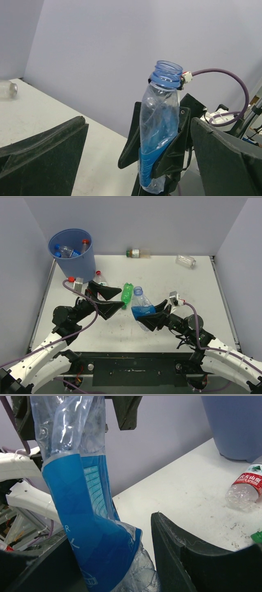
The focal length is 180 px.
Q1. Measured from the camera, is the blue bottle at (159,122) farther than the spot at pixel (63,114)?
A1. nope

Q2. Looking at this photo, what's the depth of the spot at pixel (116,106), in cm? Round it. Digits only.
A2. 87

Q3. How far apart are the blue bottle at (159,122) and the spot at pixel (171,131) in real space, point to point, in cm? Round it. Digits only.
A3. 3

